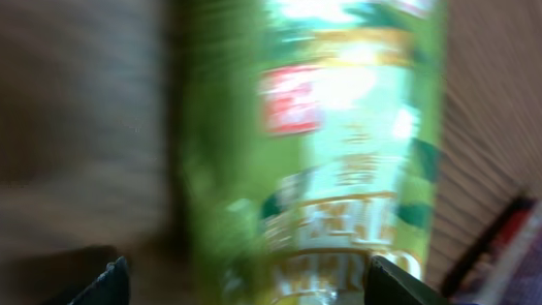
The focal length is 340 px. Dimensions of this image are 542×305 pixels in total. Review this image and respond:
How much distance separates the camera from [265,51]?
0.079 meters

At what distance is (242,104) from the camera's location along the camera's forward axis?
80 millimetres

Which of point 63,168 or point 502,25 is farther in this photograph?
point 502,25

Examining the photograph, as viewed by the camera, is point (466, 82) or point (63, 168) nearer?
point (63, 168)

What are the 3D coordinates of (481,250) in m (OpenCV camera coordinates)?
(0.142, 0.066, 0.236)

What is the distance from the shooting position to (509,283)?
0.196 meters

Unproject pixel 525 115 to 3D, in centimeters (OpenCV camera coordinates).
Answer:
(17.4, -2.6, 24.2)

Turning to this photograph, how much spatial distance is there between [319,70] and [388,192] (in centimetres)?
3.9

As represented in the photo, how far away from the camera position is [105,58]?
0.282 feet

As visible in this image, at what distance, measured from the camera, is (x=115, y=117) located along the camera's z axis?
0.090 metres

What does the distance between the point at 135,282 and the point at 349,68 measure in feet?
0.289

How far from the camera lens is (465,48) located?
184 mm

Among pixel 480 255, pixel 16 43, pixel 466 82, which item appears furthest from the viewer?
pixel 480 255

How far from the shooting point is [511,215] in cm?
24.5

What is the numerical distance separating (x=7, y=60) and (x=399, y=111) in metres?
0.099

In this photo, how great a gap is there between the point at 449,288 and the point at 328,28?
0.205 metres

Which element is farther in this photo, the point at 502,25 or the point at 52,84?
the point at 502,25

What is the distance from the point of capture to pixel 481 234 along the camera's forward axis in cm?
23.2

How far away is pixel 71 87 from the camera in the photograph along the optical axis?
0.083 meters

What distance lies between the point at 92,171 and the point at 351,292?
79 millimetres

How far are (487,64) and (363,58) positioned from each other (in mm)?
155

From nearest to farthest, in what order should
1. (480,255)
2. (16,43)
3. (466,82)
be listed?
1. (16,43)
2. (466,82)
3. (480,255)

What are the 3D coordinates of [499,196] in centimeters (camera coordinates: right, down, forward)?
(15.4, 3.0, 23.8)
